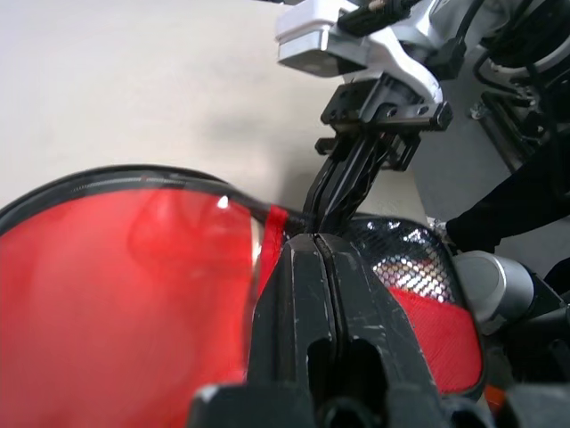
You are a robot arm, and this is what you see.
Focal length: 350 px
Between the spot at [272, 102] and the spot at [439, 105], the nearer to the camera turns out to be the spot at [439, 105].
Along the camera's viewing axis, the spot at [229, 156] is 11 in out.
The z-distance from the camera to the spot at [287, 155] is 12 in.
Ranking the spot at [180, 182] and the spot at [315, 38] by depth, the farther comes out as the spot at [180, 182].
